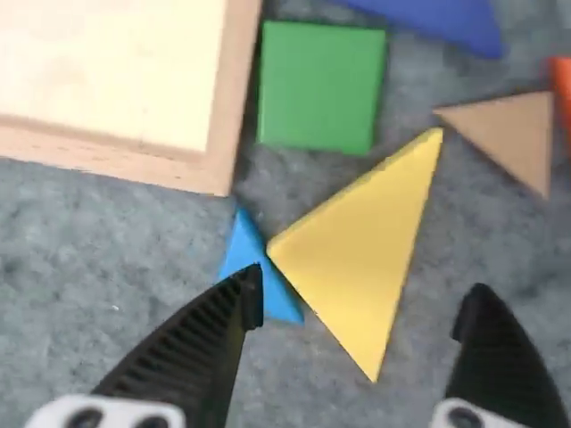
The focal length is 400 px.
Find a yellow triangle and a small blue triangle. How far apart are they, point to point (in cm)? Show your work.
Yellow triangle: at (357, 258), depth ≈ 13.8 cm
Small blue triangle: at (245, 251), depth ≈ 13.9 cm
Gap in the image plane ≈ 3.8 cm
Depth gap = 13.9 - 13.8 = 0.1 cm
Straight-line distance = √(gap in the image plane² + depth gap²) = √(3.8² + 0.1²) = 3.8 cm
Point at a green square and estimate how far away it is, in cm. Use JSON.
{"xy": [321, 85], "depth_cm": 12.1}
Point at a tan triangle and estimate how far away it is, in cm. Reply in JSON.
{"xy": [508, 135], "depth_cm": 12.6}
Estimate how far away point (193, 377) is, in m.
0.082
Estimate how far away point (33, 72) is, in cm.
12.4
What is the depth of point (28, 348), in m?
0.157
